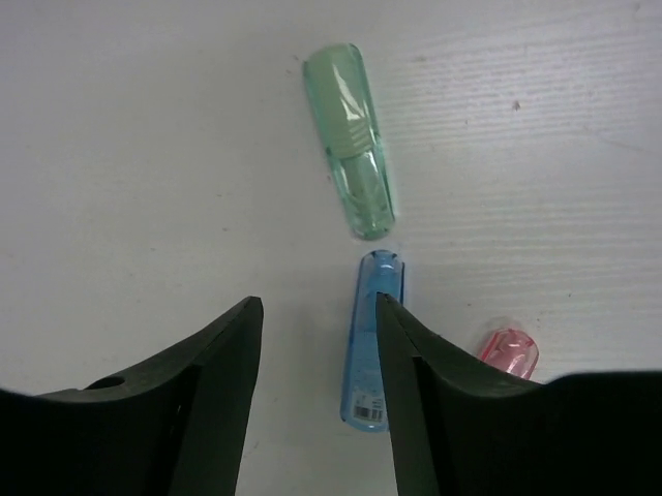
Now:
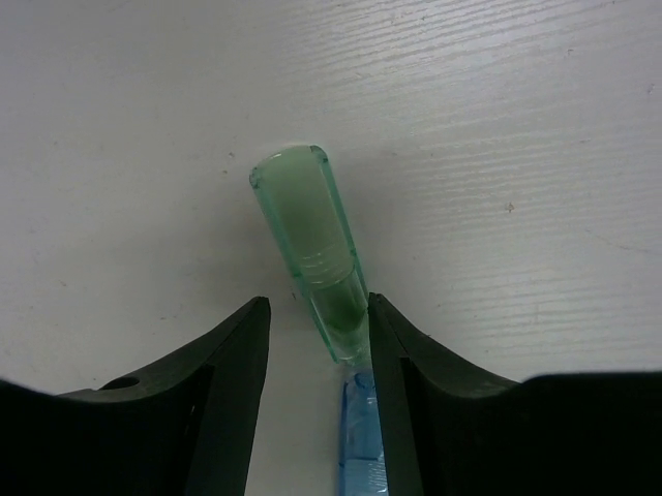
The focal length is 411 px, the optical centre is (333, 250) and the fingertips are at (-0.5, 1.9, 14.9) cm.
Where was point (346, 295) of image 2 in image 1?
[366, 168]
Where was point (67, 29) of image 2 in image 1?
out of view
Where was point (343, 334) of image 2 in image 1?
[365, 203]
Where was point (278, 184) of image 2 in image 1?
[318, 72]
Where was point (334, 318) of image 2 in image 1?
[355, 189]
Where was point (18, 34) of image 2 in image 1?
out of view
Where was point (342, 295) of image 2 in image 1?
[363, 167]
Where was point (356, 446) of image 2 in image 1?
[365, 317]
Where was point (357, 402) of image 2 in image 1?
[371, 270]
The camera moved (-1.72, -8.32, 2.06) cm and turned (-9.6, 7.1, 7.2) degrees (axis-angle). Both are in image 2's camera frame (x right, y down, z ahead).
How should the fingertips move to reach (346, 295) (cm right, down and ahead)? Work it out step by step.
Same point in image 1: (366, 168)
Lens distortion: small
With the camera's turn undone = (366, 168) rotated by (9.6, -7.1, -7.2) degrees = (300, 93)
Parallax in y = 93 − 295 = -202 px
Pixels from centre = 93 − 250 = -157 px
Depth = (focal length × move down − pixels from centre × move ahead) / parallax = (411 × (-8.32) − (-157) × 2.06) / (-202) = (-3419.52 − (-323.42)) / (-202) = -3096.1 / (-202) = 15.3 cm
Right of the camera = (x − centre x) × depth / focal length = (346 − 333) × 15.3 / 411 = 0.5 cm
Down from the camera = (y − centre y) × depth / focal length = (295 − 250) × 15.3 / 411 = 1.7 cm
Offset = (right, down, depth) − fingertips = (0.5, 1.7, 15.3) − (-0.5, 1.9, 14.9) = (1.0, -0.2, 0.4) cm
Would closing now pinch that exact spot? yes
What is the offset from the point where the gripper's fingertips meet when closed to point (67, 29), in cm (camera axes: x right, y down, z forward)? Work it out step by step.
Same point in image 1: out of view, so can't triangulate
Depth by eye ≈ 14.2 cm
Right of the camera ≈ -9.3 cm
Down from the camera ≈ -7.8 cm
Offset = (right, down, depth) − fingertips = (-9.3, -7.8, 14.2) − (-0.5, 1.9, 14.9) = (-8.8, -9.7, -0.7) cm
Would closing now pinch that exact spot? no
